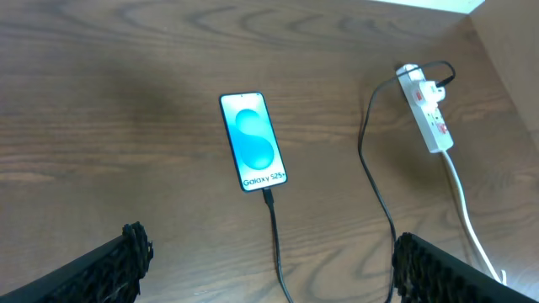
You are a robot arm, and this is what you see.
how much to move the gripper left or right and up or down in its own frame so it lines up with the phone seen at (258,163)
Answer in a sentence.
It's 1.9 centimetres left and 12.8 centimetres down.
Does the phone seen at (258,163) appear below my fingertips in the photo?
No.
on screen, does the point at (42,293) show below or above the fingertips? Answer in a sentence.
In the shot, the point at (42,293) is below the fingertips.
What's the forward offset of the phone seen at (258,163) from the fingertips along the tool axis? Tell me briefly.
Around 29.5 centimetres to go.
